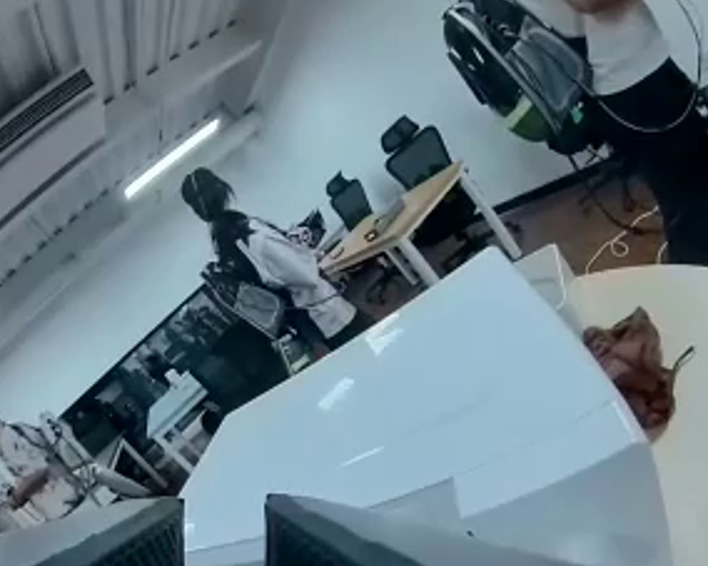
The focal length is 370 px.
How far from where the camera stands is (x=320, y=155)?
4028 mm

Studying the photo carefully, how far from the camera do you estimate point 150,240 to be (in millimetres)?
3642

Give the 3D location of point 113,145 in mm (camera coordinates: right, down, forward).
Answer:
(-1906, -1210, 2610)

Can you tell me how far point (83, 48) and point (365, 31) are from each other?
6.786 feet

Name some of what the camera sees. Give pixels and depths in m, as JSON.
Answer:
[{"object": "microwave", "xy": [422, 382], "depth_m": 0.306}]

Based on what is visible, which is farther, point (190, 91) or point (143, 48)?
point (190, 91)

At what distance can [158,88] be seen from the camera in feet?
9.134

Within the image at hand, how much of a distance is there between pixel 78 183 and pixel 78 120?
1.060 meters

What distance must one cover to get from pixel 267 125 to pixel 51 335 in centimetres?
339.0

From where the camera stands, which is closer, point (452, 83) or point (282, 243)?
point (282, 243)

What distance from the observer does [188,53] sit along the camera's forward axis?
2.958 m

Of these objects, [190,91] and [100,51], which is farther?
[190,91]

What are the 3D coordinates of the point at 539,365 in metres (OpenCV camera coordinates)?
(0.118, 0.048, 0.239)

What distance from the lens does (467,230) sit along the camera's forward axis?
2.987 meters

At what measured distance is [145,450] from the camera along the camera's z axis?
309.6cm

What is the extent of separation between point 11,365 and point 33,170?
2.336 metres

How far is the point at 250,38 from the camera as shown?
10.738ft

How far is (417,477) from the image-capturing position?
223 millimetres
